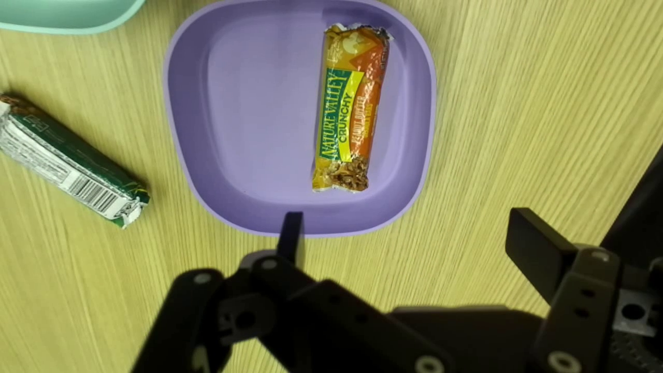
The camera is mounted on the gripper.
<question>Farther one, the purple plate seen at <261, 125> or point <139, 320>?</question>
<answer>point <139, 320></answer>
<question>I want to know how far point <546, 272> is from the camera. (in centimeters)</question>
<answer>13</answer>
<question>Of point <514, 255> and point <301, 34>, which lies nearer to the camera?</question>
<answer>point <514, 255></answer>
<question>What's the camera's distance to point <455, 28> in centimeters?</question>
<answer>26</answer>
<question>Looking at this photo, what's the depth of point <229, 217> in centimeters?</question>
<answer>30</answer>
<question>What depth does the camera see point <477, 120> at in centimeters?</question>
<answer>30</answer>
